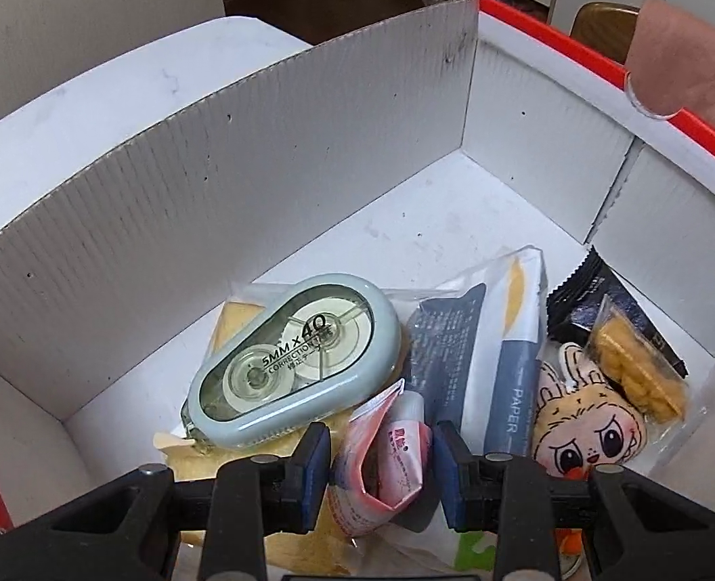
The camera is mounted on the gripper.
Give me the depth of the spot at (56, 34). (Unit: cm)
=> Depth: 85.9 centimeters.
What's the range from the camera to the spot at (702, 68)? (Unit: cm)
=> 38.0 centimeters or so.
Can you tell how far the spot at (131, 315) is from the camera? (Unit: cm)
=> It's roughly 20.6 centimeters from the lens.
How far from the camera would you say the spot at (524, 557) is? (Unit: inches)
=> Close to 2.5 inches.
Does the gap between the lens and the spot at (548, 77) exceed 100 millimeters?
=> yep
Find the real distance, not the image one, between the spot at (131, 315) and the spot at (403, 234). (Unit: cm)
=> That's roughly 14.5 centimeters.
